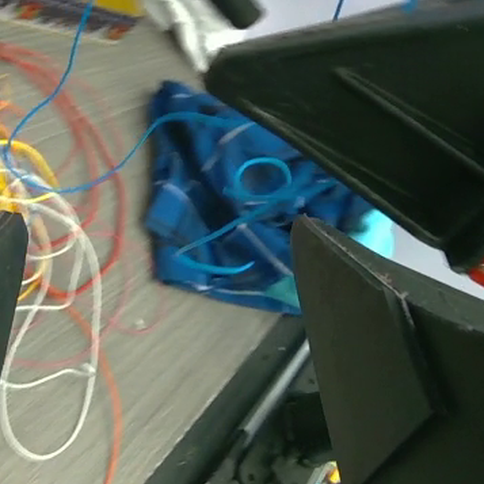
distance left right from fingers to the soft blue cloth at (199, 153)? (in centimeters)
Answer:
Right by 3.6 centimeters
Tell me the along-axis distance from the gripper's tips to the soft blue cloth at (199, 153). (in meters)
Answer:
0.270 meters
